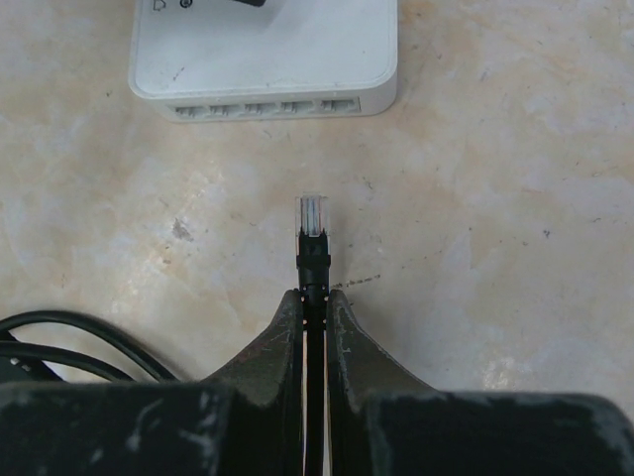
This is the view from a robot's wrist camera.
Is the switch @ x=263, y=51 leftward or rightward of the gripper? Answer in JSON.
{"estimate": "left"}
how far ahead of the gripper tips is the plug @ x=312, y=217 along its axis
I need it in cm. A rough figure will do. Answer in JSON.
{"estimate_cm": 2}
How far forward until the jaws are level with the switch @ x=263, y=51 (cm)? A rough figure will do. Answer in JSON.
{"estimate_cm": 8}
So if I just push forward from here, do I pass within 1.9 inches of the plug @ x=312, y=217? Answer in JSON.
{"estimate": true}
